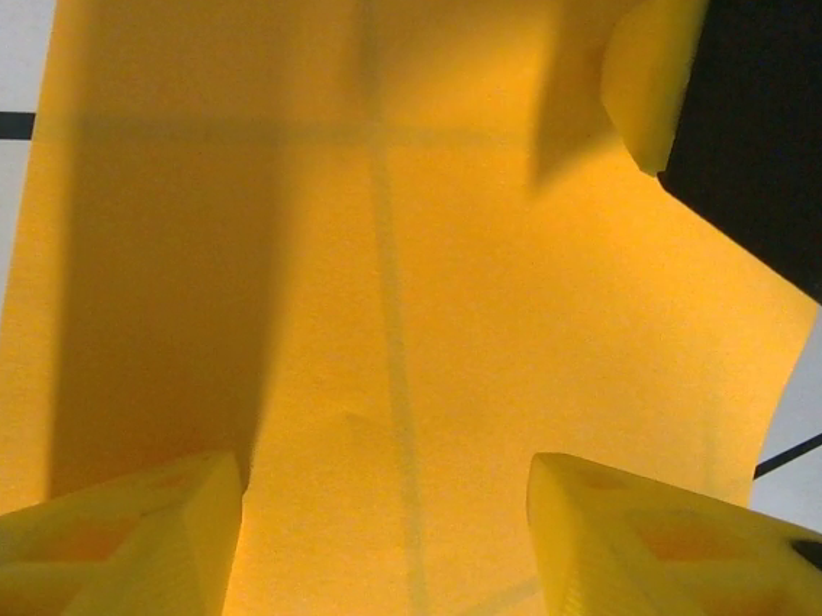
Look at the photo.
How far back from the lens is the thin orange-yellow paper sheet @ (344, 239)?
around 10.7 cm
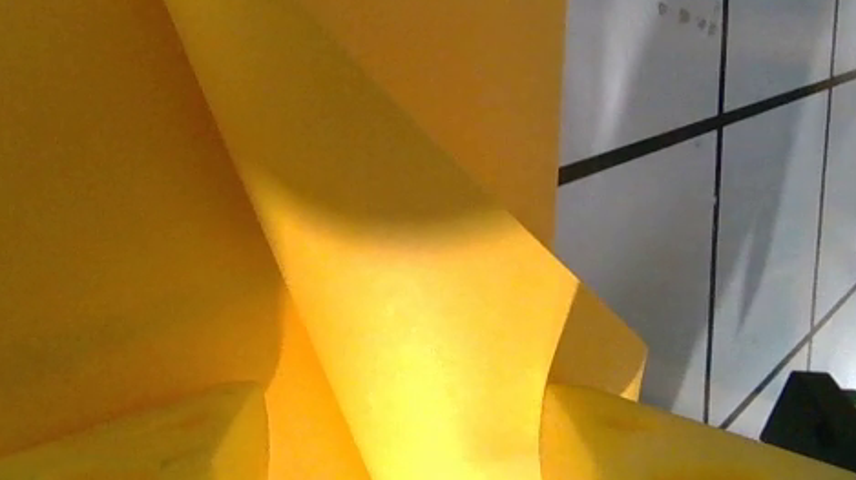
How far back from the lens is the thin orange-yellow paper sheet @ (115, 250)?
around 8.2 cm
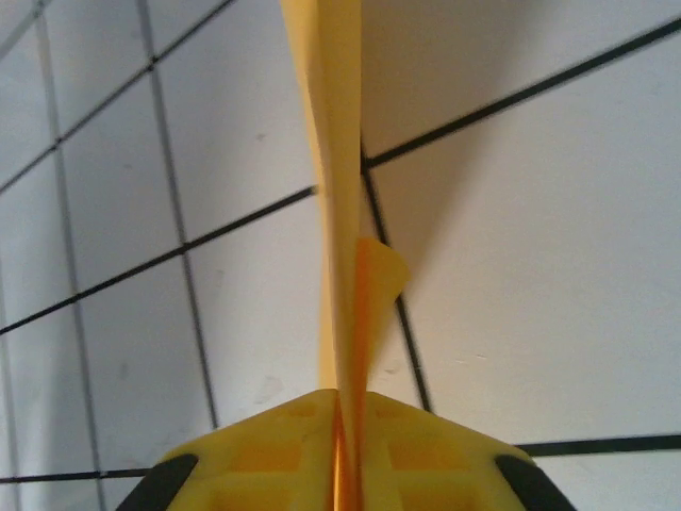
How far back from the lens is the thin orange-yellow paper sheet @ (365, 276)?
around 14.1 cm
